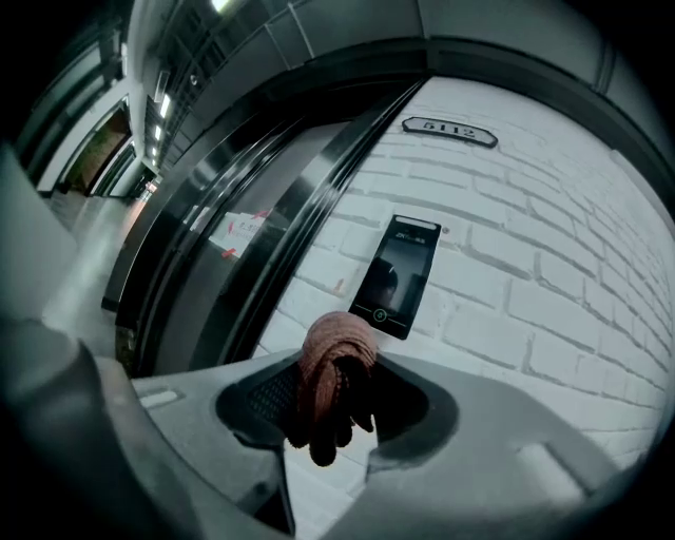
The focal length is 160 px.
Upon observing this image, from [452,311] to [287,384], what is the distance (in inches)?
7.66

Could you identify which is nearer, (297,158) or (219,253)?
(219,253)

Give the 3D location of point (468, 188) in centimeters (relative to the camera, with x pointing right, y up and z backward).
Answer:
(23.7, 14.8, -22.6)

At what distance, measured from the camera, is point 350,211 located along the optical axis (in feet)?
0.91

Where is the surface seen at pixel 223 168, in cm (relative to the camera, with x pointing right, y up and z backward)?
(-129.9, 112.8, -136.4)

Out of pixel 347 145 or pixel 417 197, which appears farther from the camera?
pixel 347 145

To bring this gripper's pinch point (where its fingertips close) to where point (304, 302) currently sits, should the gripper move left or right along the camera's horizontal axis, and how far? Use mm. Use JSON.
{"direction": "left", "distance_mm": 46}

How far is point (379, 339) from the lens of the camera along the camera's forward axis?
0.608 feet

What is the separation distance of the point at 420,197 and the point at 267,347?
35.5 cm

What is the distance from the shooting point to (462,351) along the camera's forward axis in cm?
14.9

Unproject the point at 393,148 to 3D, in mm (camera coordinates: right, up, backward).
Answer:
(132, 295, -322)

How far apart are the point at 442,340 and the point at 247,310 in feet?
0.88

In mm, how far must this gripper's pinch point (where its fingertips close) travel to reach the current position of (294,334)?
134

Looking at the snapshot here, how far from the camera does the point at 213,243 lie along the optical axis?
2.424 ft

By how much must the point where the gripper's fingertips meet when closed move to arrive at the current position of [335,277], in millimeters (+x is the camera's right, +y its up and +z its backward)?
(2, 40, -128)

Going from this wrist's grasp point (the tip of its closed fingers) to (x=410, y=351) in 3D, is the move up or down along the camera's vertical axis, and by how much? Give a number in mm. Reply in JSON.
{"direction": "down", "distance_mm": 46}

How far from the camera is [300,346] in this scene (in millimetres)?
210

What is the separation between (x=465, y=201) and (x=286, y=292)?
0.34 metres

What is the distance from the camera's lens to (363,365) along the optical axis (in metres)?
0.09

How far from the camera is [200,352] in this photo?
20.6cm

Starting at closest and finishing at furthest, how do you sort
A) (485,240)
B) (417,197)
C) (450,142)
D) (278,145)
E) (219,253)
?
(485,240) → (417,197) → (450,142) → (219,253) → (278,145)

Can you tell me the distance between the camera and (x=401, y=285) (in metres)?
0.18

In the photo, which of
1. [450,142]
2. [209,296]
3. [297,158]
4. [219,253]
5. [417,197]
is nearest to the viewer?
[417,197]

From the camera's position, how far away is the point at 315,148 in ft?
2.66

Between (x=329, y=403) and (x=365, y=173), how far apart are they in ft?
1.22

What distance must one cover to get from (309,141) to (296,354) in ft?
4.02
